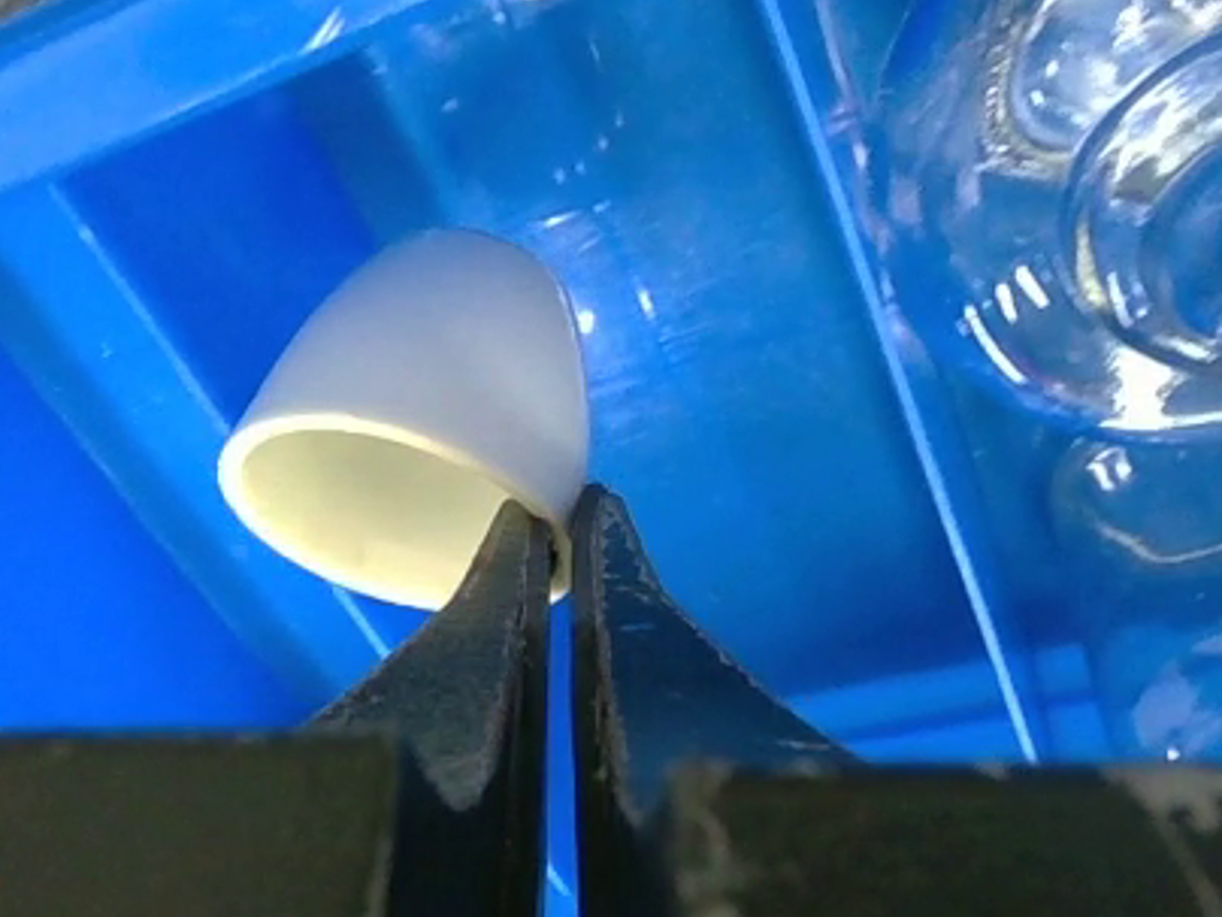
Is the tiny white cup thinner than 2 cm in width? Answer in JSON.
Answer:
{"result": false}
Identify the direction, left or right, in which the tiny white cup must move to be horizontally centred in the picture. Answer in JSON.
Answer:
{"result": "right"}
